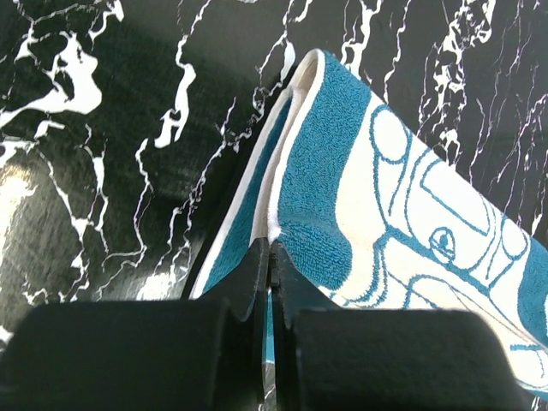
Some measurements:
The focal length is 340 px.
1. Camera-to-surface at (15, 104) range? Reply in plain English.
About 16.2cm.
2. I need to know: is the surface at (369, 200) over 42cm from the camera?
No.
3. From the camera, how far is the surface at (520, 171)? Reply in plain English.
The camera is 37.2cm from the surface at (520, 171).
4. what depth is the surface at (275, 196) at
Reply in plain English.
Looks like 17.5cm.
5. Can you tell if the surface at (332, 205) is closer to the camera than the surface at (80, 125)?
No.
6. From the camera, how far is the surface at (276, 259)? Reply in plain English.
I'd estimate 11.7cm.
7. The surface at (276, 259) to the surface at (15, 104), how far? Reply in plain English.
roughly 15.2cm
